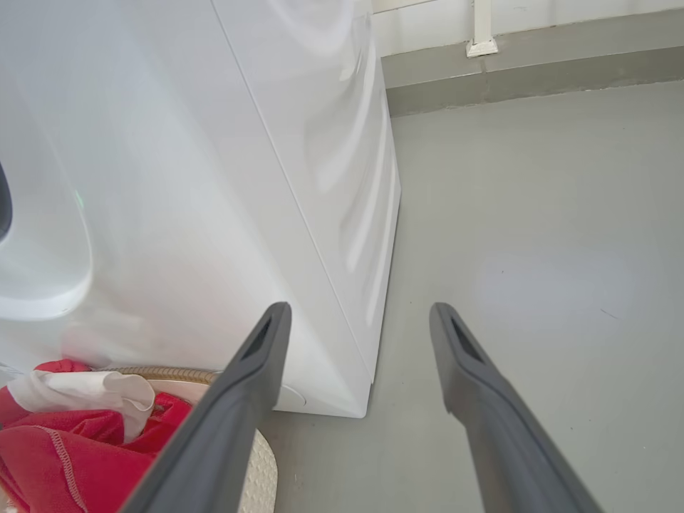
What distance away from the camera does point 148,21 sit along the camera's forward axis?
118 mm

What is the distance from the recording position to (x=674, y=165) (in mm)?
568

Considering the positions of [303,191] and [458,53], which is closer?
[303,191]

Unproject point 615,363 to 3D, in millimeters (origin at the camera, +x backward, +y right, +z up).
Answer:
(-383, 312, -122)

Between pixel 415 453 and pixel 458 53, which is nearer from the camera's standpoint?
pixel 415 453

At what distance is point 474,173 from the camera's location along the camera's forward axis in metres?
0.683

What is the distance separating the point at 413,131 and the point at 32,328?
794 mm

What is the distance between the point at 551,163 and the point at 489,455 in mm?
728

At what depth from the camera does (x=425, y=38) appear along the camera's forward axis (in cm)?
93.4

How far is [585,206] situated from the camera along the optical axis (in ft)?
1.827

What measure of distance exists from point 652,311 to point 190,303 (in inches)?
20.40

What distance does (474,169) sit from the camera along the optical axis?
0.691m

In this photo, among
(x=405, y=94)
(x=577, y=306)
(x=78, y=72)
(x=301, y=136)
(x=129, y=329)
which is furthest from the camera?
(x=405, y=94)

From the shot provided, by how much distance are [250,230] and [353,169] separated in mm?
205

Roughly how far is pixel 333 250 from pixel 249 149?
13.5cm

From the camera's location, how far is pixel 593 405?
36.1cm

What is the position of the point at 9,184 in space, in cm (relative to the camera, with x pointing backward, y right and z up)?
(-21.8, -21.2, 4.6)

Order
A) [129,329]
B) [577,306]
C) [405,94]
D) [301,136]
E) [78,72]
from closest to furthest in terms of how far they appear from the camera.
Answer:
[78,72], [301,136], [129,329], [577,306], [405,94]

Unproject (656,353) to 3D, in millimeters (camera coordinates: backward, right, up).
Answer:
(-378, 358, -111)

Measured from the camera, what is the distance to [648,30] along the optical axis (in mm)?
786

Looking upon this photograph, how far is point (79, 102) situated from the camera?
5.43 inches

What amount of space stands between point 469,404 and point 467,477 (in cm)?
34.8

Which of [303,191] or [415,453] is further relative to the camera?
[415,453]
